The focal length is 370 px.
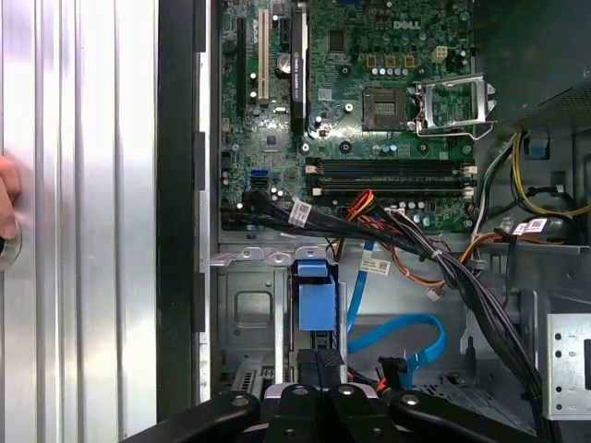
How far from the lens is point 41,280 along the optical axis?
36.4cm

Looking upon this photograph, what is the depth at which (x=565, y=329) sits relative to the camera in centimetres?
20.7

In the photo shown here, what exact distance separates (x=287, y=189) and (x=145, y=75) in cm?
18.8

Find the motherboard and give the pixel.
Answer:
[369,83]

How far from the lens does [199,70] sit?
0.653 feet

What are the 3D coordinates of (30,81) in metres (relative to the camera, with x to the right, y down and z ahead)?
(-0.265, -0.145, 0.365)

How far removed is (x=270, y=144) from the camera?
34.9 centimetres

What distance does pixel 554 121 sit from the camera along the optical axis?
1.022 ft

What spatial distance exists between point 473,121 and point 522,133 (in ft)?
0.18

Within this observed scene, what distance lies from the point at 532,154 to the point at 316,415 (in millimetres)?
376

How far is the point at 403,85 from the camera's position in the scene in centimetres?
35.6

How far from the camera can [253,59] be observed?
0.35 m

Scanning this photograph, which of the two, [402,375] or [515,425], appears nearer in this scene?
[402,375]

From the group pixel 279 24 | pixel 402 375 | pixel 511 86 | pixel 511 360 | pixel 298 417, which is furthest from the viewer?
pixel 279 24

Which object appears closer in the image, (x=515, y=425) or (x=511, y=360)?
(x=511, y=360)

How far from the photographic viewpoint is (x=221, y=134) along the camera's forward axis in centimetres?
35.0

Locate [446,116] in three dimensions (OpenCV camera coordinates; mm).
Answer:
(149, -106, 355)

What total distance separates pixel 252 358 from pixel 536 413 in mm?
234
